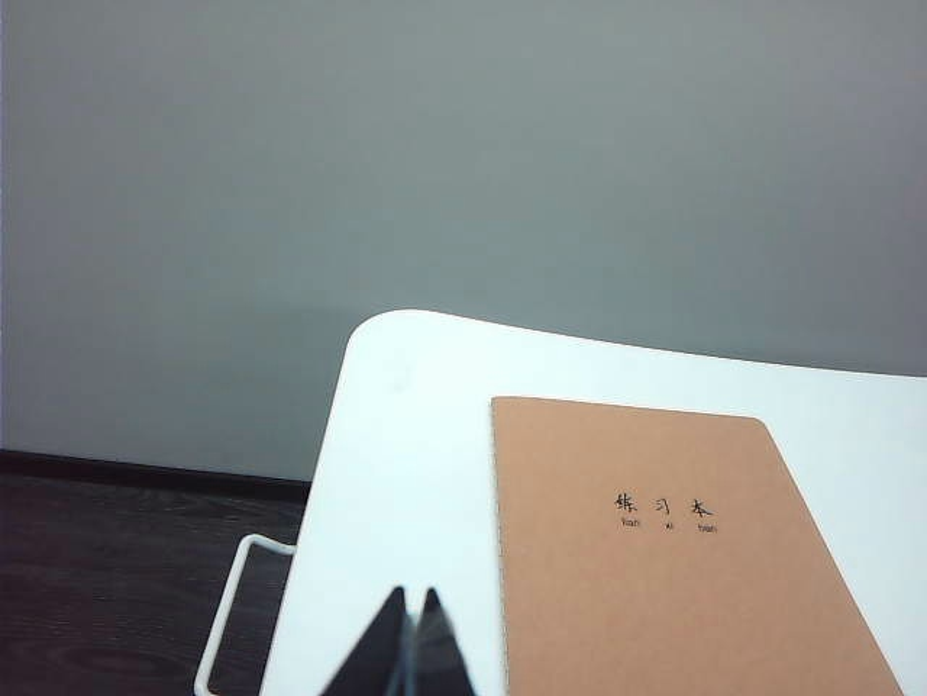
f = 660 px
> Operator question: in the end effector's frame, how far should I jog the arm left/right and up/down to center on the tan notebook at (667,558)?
right: 0.106 meters / down: 0.179 meters
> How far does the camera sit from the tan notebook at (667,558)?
around 0.339 meters
